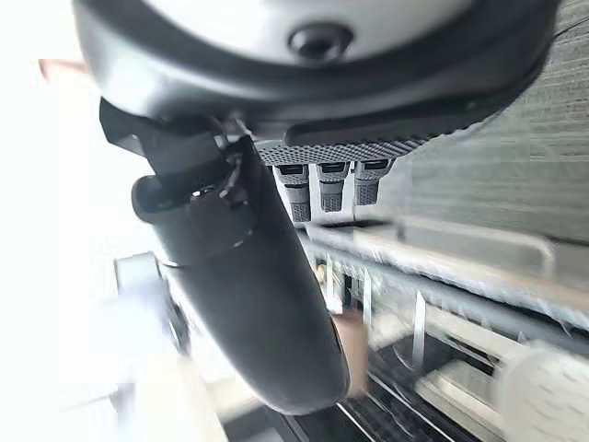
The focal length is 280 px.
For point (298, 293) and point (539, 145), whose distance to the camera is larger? point (539, 145)
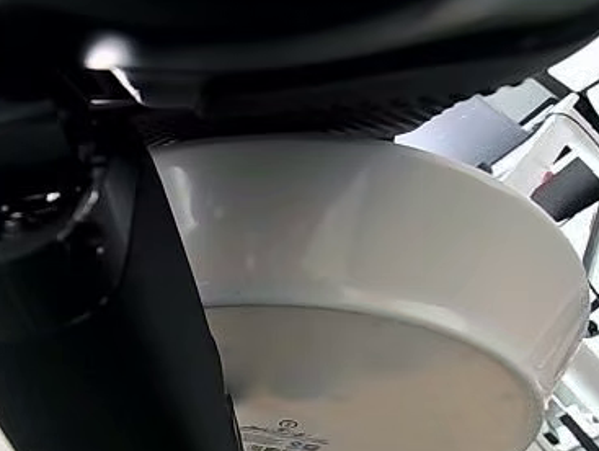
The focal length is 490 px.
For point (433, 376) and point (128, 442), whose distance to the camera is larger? point (433, 376)
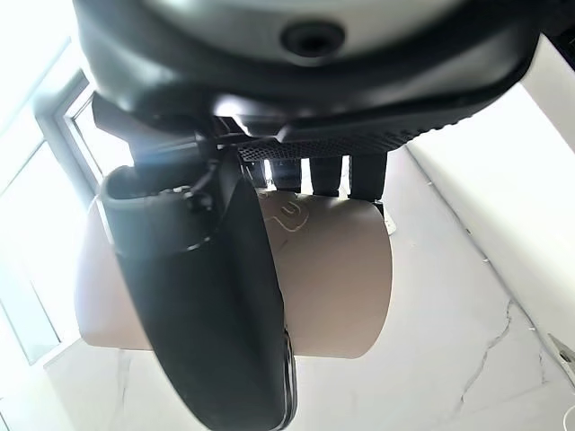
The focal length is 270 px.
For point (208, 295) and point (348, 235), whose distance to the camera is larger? point (348, 235)
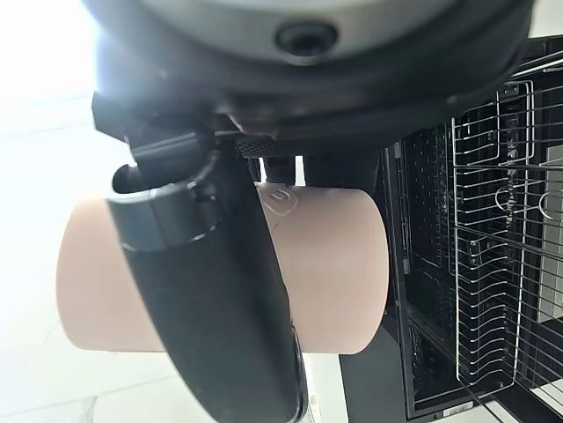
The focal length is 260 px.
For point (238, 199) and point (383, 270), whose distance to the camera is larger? point (383, 270)
